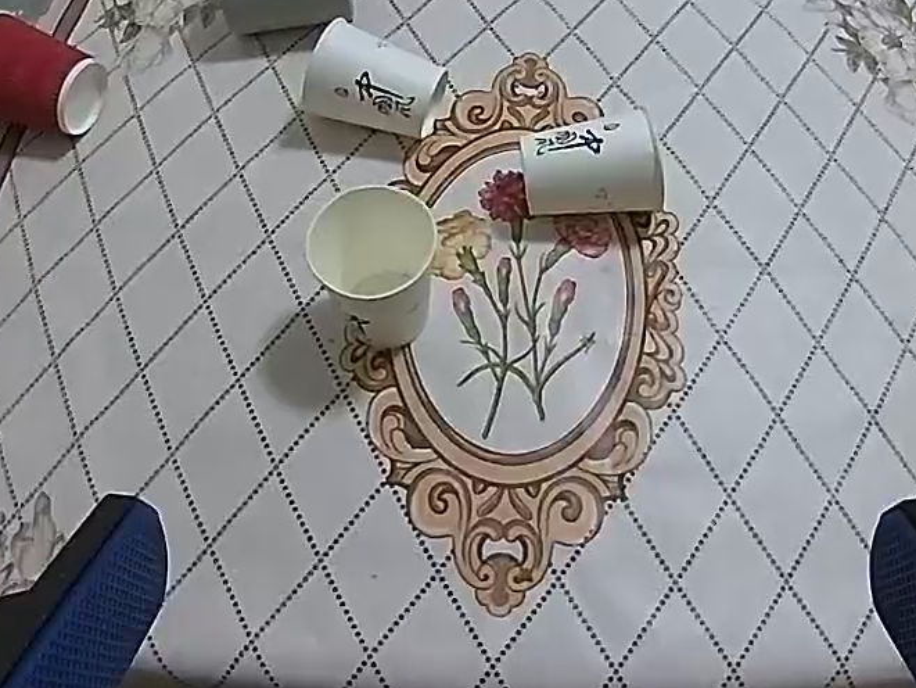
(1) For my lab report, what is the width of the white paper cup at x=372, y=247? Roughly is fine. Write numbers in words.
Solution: Seven centimetres
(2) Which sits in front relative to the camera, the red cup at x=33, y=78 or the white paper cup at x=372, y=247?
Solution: The white paper cup
